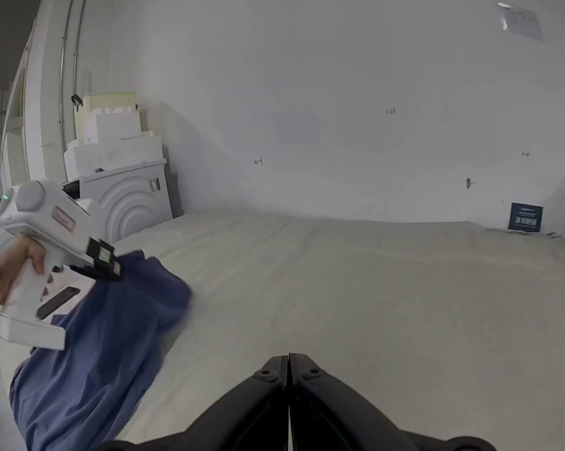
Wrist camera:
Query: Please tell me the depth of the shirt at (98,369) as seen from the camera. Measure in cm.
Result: 26.1
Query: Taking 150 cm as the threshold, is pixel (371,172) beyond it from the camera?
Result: no
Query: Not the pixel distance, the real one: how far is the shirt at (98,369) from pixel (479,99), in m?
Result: 1.383
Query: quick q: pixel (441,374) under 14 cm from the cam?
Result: no
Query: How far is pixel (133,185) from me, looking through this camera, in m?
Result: 1.208
